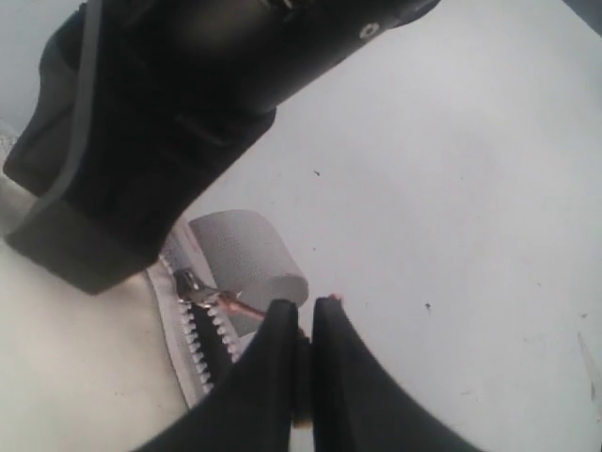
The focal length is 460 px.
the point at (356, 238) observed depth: 32.0 cm.
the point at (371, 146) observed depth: 33.9 cm.
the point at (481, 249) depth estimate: 35.5 cm.
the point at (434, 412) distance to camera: 31.4 cm.
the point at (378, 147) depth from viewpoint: 34.1 cm.
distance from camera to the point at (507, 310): 35.2 cm.
